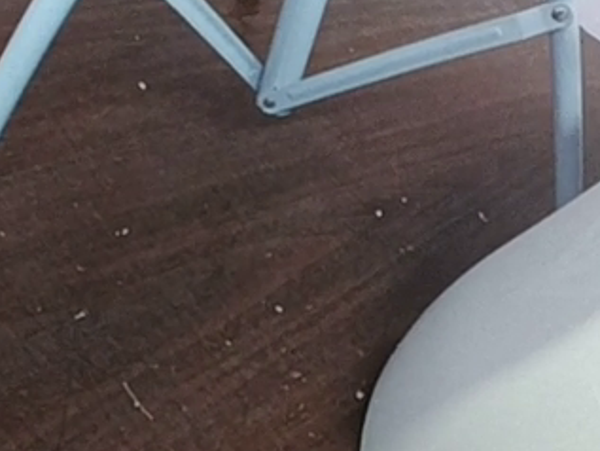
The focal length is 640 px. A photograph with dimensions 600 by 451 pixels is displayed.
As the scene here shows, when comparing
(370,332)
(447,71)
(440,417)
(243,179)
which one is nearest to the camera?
(440,417)

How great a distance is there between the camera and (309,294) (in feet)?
0.920

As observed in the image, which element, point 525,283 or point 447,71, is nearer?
point 525,283

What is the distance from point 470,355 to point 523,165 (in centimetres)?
24.5

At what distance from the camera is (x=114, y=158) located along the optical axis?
1.010ft

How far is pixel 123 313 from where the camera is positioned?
0.248 m

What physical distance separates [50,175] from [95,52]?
0.113 metres

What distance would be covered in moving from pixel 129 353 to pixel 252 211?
0.099 meters

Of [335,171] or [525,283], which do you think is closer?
[525,283]

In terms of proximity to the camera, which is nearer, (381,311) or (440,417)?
(440,417)

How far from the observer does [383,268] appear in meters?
0.304

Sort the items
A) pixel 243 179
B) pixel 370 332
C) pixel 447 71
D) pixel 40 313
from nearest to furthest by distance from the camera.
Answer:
1. pixel 40 313
2. pixel 370 332
3. pixel 243 179
4. pixel 447 71

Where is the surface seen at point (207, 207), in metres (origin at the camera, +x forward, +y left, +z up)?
(0.301, 0.044, 0.009)

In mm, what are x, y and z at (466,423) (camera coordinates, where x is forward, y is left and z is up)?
(187, -52, -61)

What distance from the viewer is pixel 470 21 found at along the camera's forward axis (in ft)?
1.797

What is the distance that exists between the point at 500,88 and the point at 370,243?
9.06 inches

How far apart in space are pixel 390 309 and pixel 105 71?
0.697ft

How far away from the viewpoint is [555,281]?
17.6 cm

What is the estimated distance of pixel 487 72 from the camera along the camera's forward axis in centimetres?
48.2

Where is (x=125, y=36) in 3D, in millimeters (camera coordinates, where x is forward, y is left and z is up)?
(385, 109, 121)

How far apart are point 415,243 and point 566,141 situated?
0.094 meters

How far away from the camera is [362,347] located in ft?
0.882

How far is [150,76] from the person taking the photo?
1.186 ft
